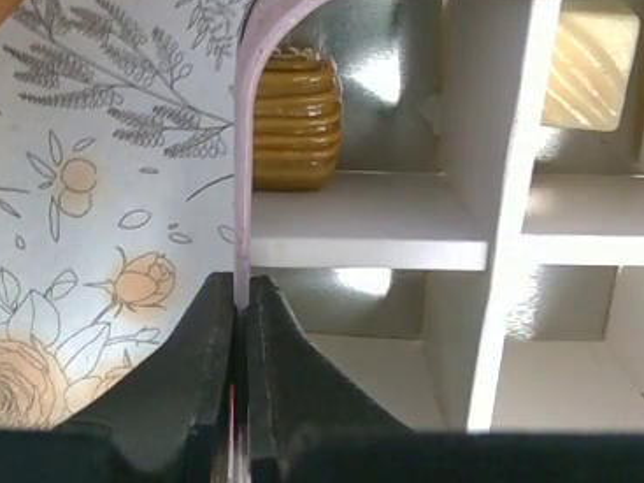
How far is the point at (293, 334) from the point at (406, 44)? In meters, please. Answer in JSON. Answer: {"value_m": 0.080}
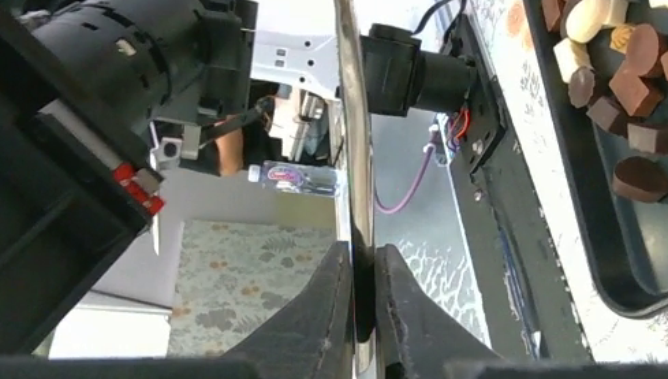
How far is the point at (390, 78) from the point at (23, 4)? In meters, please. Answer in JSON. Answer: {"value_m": 0.385}
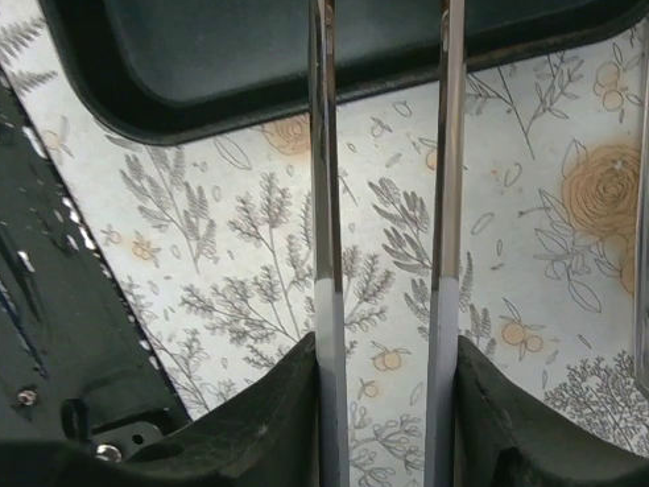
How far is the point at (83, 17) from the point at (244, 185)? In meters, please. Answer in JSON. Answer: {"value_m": 0.092}
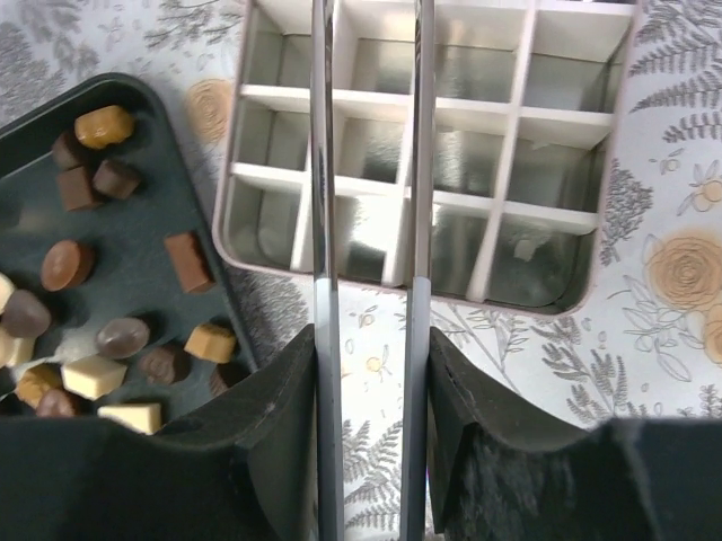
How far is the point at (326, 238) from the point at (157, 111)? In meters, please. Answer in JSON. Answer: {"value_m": 0.217}
